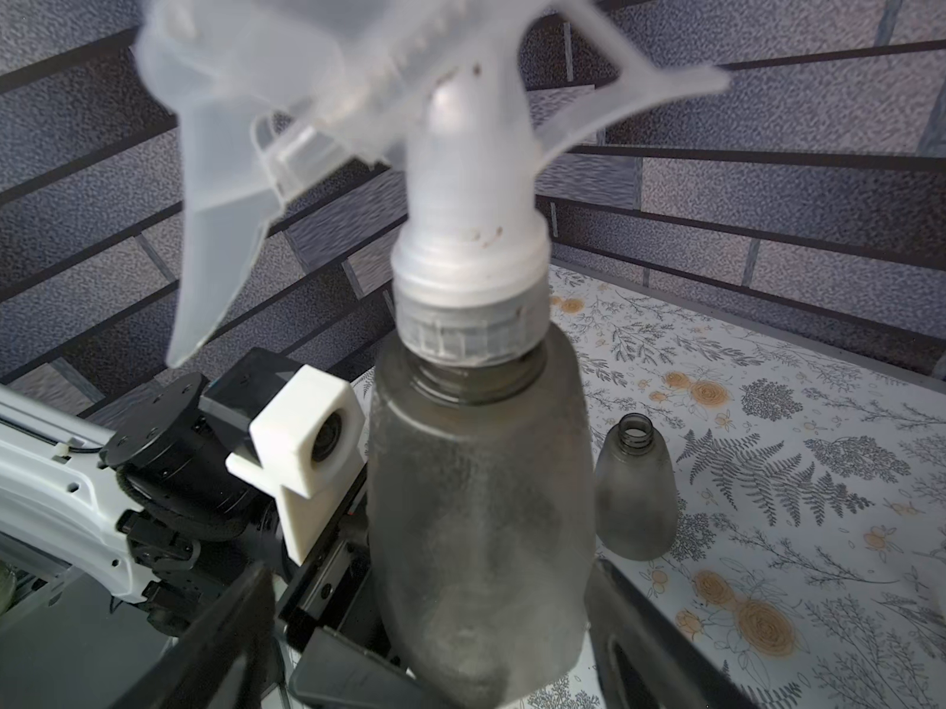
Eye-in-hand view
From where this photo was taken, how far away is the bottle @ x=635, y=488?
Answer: 347 millimeters
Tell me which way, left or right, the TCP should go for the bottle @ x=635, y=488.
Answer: right
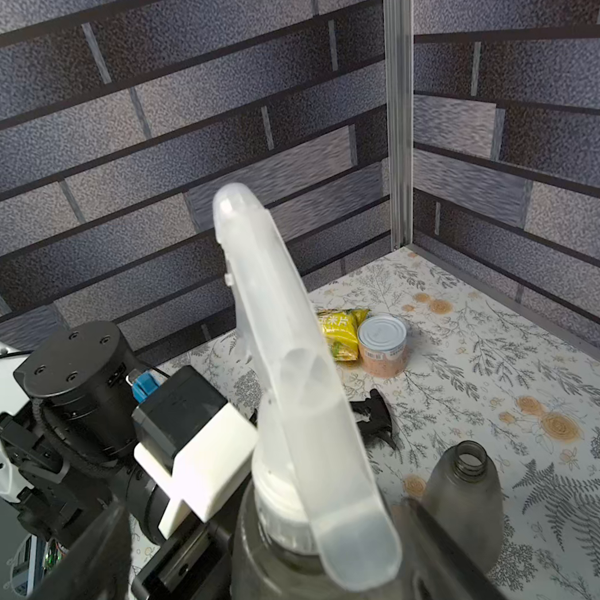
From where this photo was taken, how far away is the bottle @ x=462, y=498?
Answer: 351 millimeters
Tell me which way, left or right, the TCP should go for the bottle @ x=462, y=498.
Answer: right
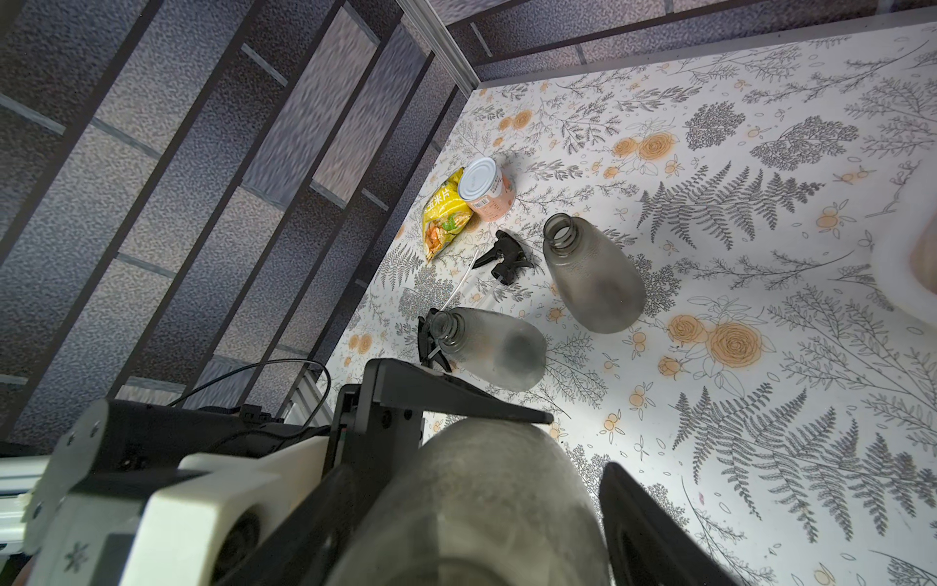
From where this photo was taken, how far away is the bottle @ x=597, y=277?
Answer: 296 millimeters
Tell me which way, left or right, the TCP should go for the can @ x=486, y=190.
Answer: right
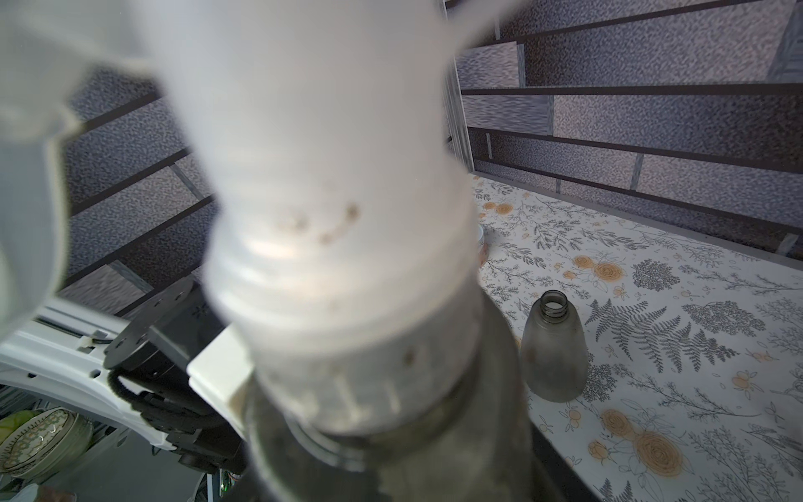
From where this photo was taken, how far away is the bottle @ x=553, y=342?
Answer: 310 millimeters
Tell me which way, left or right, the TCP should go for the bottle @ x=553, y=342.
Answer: right
